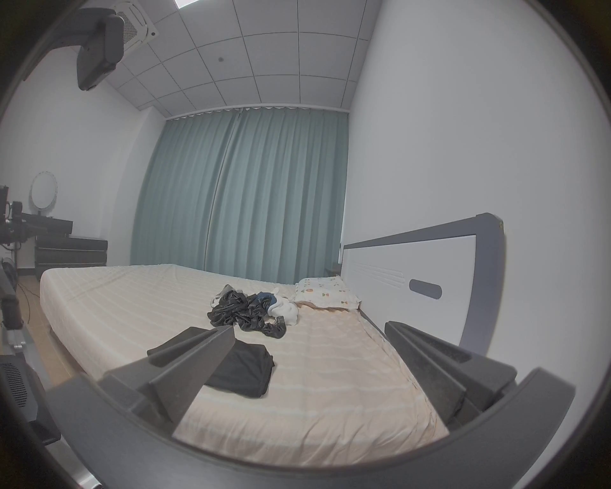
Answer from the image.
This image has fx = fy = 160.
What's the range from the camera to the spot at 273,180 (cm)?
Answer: 189.3 cm
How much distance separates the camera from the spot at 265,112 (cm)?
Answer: 184.0 cm
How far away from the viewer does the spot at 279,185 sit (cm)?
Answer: 190.2 cm
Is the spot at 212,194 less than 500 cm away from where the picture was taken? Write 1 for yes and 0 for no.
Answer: 1
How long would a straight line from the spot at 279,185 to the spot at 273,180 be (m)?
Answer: 0.102 m
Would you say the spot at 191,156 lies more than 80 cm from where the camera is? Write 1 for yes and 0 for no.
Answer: 1
